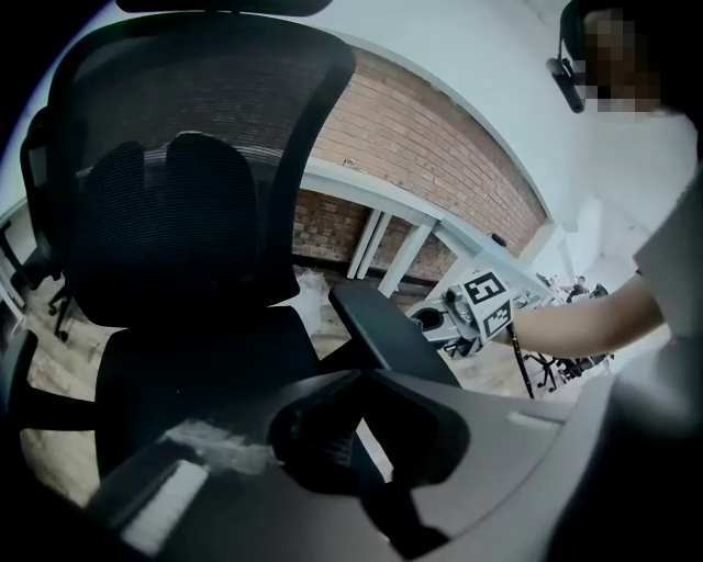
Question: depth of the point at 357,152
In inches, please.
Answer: 29.9 inches

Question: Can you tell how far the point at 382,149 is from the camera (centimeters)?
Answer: 76.5 centimeters

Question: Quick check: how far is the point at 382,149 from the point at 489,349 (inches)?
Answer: 72.7 inches

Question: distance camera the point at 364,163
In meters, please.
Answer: 0.807 meters

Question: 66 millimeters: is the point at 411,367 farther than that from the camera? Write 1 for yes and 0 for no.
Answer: 1

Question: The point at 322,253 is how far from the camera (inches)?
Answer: 46.4 inches

